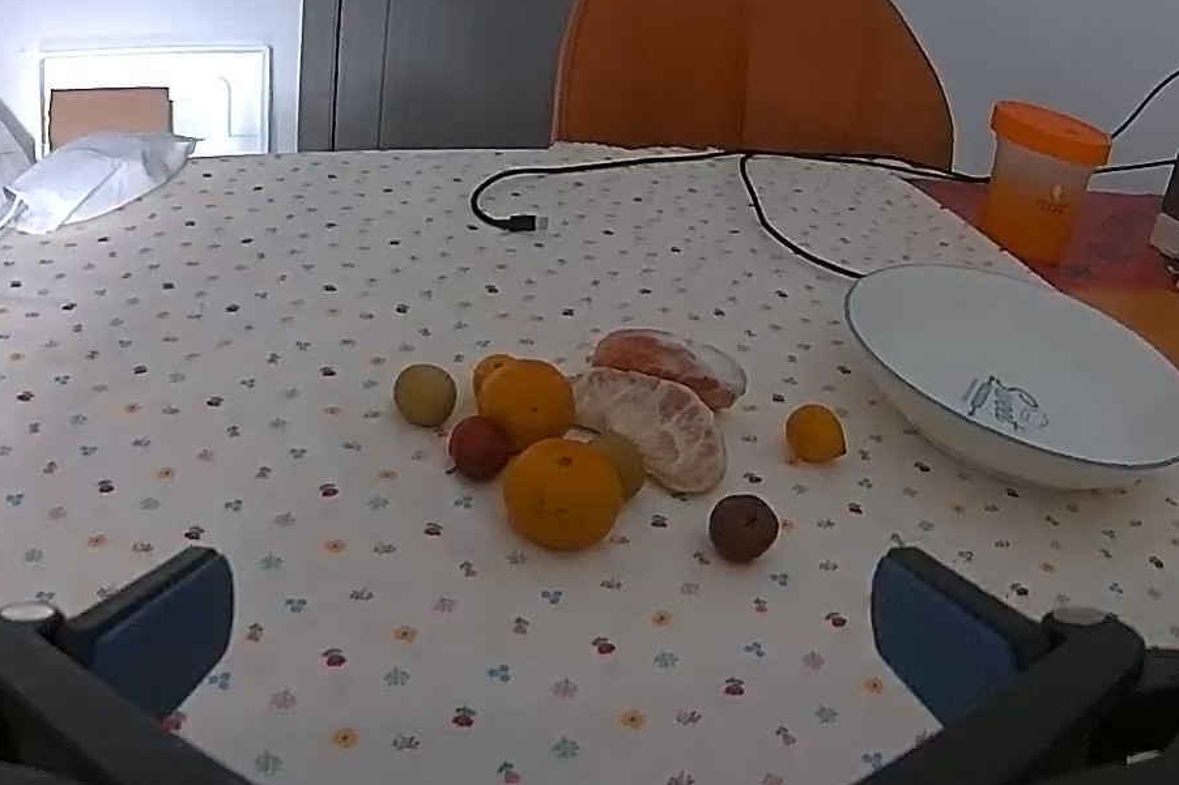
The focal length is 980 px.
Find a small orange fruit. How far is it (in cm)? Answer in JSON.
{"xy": [565, 499], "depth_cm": 34.0}
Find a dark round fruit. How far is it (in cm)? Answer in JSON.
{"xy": [739, 523], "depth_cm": 34.9}
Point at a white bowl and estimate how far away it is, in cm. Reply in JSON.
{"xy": [1022, 380], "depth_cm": 50.0}
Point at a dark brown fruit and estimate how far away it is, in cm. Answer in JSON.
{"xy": [477, 446], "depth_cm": 37.3}
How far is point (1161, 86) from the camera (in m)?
1.010
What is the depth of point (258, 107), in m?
1.797
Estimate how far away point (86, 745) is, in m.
0.067
